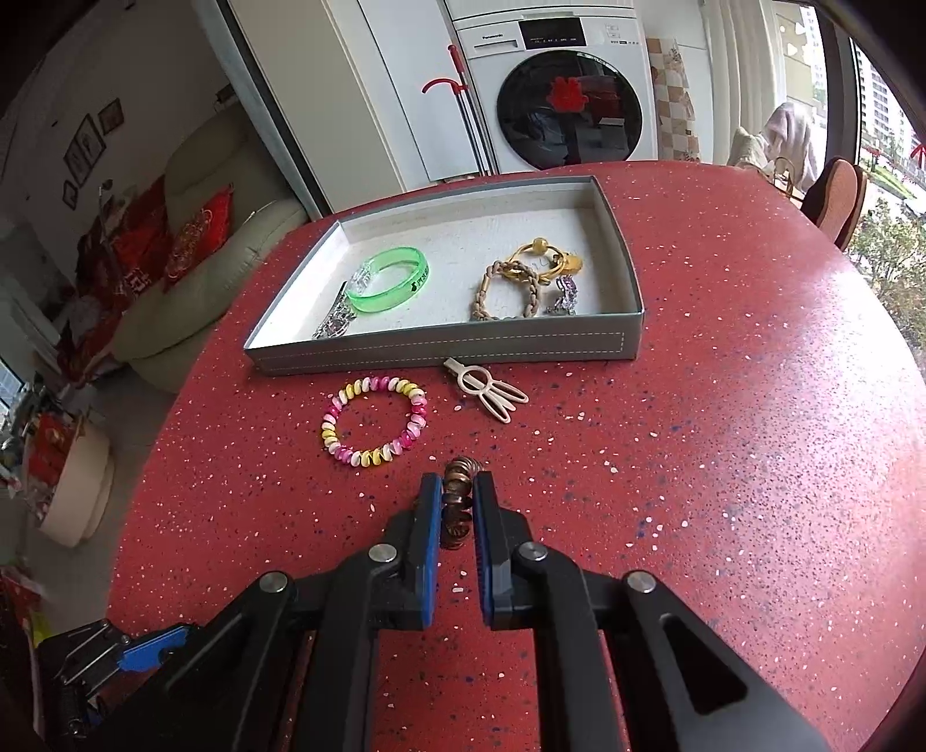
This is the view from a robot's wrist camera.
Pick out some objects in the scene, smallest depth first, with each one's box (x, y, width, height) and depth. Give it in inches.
1. colorful beaded bracelet: [321, 376, 106, 91], 7.9 in
2. brown braided bracelet: [472, 260, 67, 60], 9.3 in
3. green wristband: [344, 246, 85, 67], 10.7 in
4. gray shallow box: [245, 176, 399, 199], 12.9 in
5. beige sofa: [110, 105, 197, 287], 38.0 in
6. red cushion: [164, 185, 69, 105], 40.4 in

